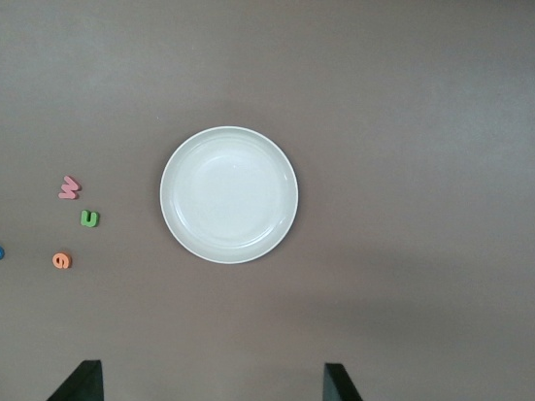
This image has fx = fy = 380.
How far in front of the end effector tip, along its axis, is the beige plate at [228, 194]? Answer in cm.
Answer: Ignoring sideways offset, the beige plate at [228, 194] is ahead of the fingertips along the tool axis by 40.6 cm.
